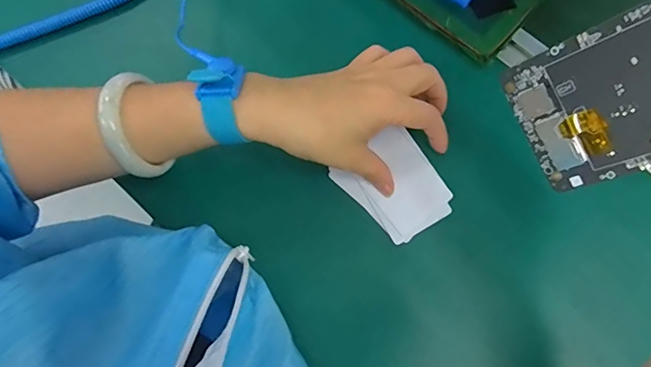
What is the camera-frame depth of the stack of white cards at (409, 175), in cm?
38.2
